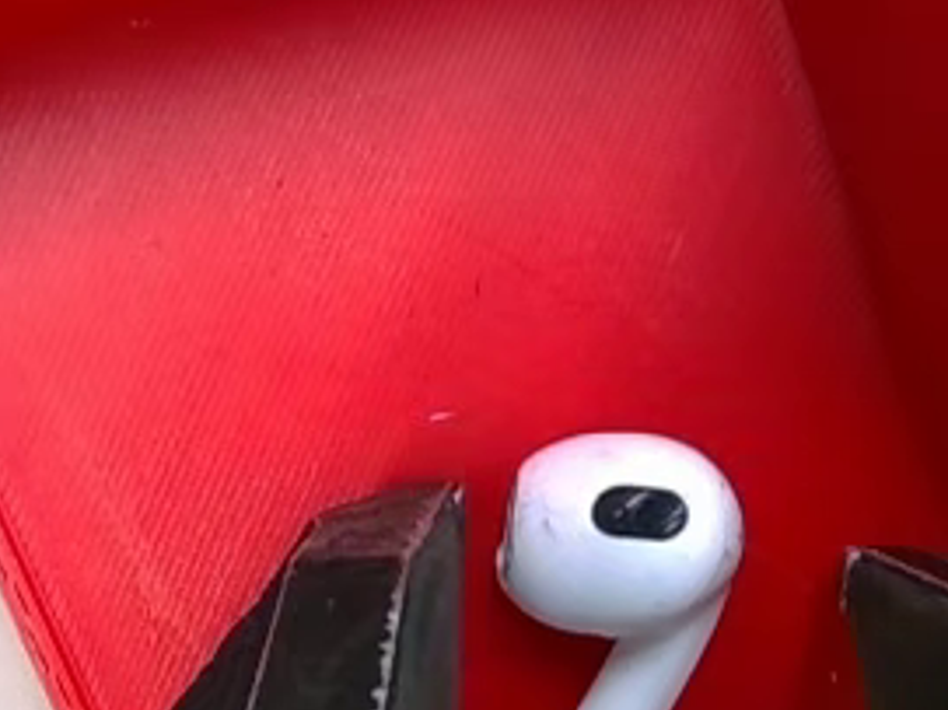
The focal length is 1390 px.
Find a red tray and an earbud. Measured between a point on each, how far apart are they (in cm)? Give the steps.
Red tray: at (463, 78), depth ≈ 10.5 cm
Earbud: at (620, 543), depth ≈ 9.8 cm
Difference in the image plane ≈ 3.7 cm
Depth difference = 10.5 - 9.8 = 0.7 cm
Total distance = √(difference in the image plane² + depth difference²) = √(3.7² + 0.7²) = 3.8 cm
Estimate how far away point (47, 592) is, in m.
0.102
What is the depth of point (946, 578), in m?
0.093
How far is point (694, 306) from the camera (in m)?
0.109
